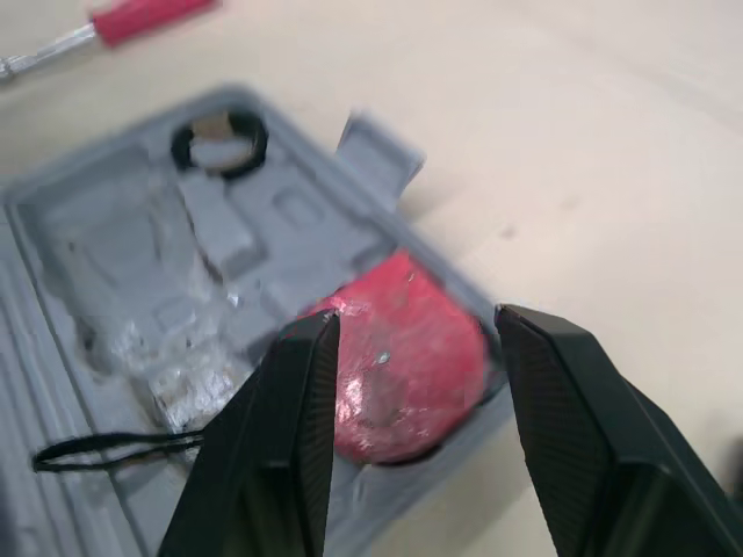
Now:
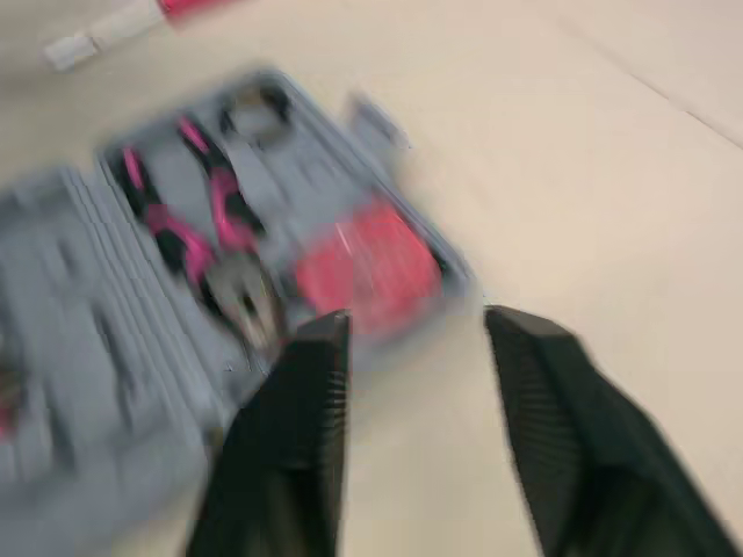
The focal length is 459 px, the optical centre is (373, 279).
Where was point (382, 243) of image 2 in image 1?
[402, 305]
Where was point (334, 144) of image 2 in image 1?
[324, 176]
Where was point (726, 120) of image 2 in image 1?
out of view
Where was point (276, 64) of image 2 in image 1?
[248, 91]
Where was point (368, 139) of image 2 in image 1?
[370, 166]
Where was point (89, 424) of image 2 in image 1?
out of view
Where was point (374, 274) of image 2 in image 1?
[395, 352]
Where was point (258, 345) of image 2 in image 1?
hidden
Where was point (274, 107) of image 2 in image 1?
[246, 136]
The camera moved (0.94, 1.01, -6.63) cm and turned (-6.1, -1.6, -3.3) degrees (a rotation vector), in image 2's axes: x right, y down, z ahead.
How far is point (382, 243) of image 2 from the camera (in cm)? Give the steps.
Match in image 1: (402, 305)
Lens distortion: small
Without the rotation = (402, 305) rotated by (6.1, 1.6, 3.3) degrees = (415, 258)
Parallax in x = 415 − 382 = 33 px
Pixels from centre = 415 − 373 = 42 px
Depth = (focal length × move right − pixels from centre × move ahead) ÷ parallax = (459 × 0.94 − 42 × (-6.63)) ÷ 33 = (431.46 − (-278.46)) ÷ 33 = 709.92 ÷ 33 = 21.5 cm
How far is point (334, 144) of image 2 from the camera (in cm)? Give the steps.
Match in image 1: (324, 176)
Lens distortion: small
Without the rotation = (324, 176) rotated by (6.1, 1.6, 3.3) degrees = (343, 121)
Parallax in y = 121 − 144 = -23 px
Pixels from centre = 121 − 279 = -158 px
Depth = (focal length × move down − pixels from centre × move ahead) ÷ parallax = (459 × 1.01 − (-158) × (-6.63)) ÷ (-23) = (463.59 − 1047.54) ÷ (-23) = -583.95 ÷ (-23) = 25.4 cm
